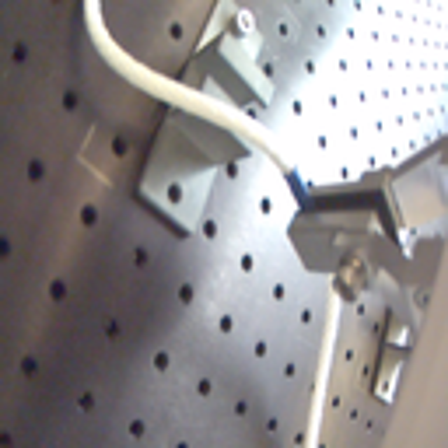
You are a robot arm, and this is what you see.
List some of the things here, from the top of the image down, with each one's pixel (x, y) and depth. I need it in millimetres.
gray metal bracket: [176, 180]; 151 mm
gray metal bracket: [393, 351]; 246 mm

